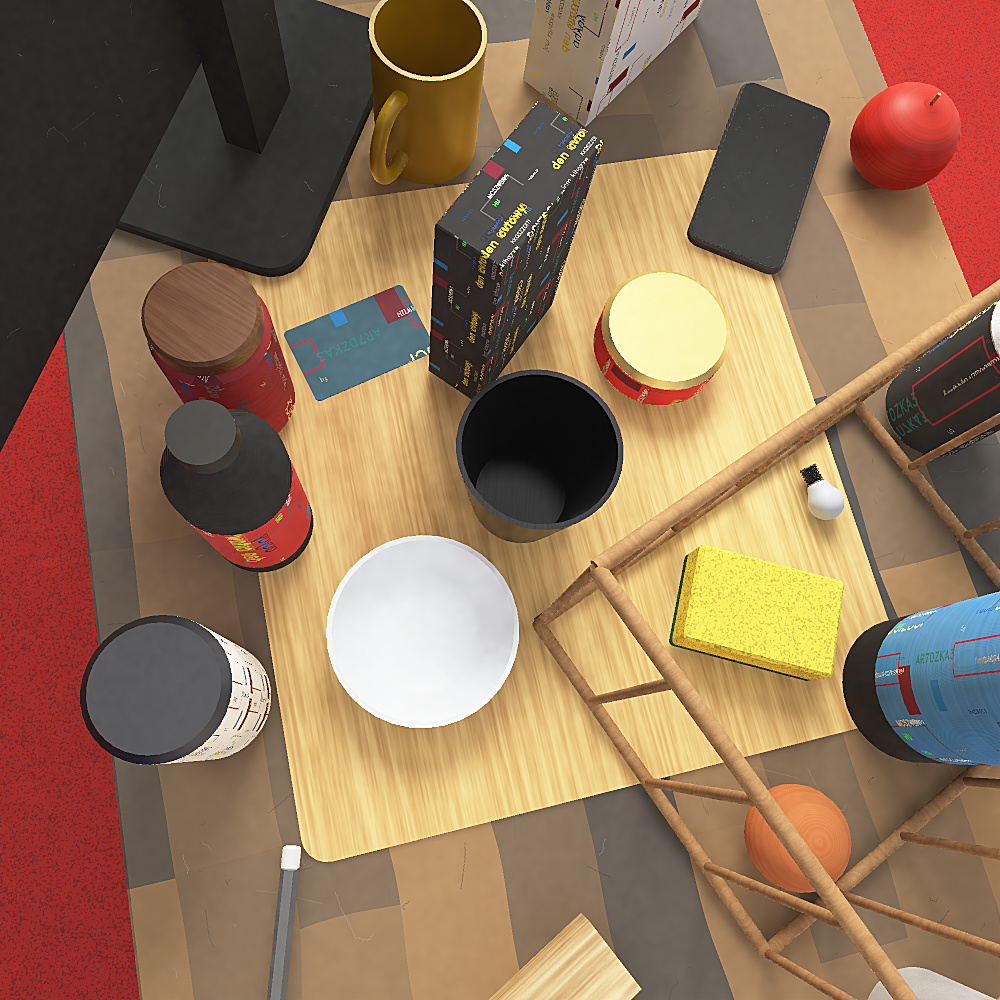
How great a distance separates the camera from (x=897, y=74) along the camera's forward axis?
1.786 metres

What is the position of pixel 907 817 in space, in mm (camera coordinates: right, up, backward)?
(246, -192, -523)

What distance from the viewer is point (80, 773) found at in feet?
4.204

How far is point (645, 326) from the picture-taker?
21.82 inches

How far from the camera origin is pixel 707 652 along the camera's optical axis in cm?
52.7

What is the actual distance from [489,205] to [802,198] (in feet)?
1.040

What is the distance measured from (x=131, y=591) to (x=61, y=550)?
97.4cm

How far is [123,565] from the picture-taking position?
51.8cm

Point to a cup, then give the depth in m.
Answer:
(537,454), 0.557 m

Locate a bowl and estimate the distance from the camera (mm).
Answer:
[422,631], 519 mm

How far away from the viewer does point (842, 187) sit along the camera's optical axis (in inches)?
25.29

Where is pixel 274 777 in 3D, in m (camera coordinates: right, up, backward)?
(-0.129, -0.159, -0.494)

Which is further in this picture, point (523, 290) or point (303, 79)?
point (303, 79)

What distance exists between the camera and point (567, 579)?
21.29 inches

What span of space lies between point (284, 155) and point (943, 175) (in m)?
1.591

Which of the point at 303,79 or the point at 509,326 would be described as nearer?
the point at 509,326

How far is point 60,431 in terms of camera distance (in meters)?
1.416

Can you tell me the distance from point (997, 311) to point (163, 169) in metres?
0.525
